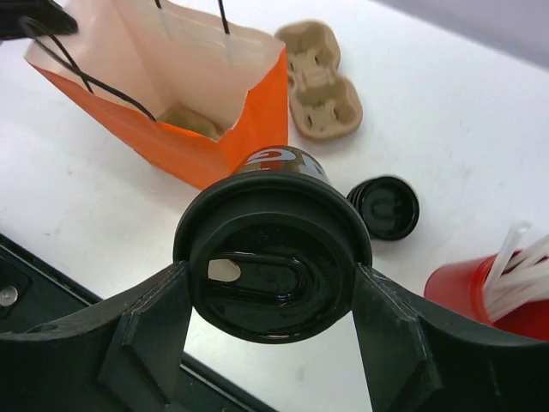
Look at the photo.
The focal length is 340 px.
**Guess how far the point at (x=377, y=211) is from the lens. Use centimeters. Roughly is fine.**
47 centimeters

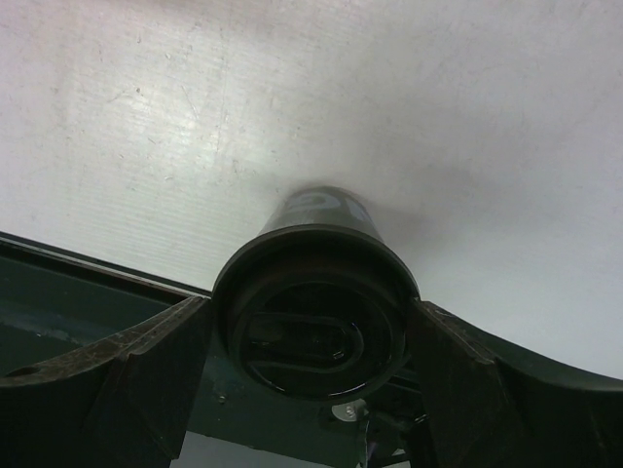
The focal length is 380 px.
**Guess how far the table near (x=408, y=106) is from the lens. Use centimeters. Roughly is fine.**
21 centimeters

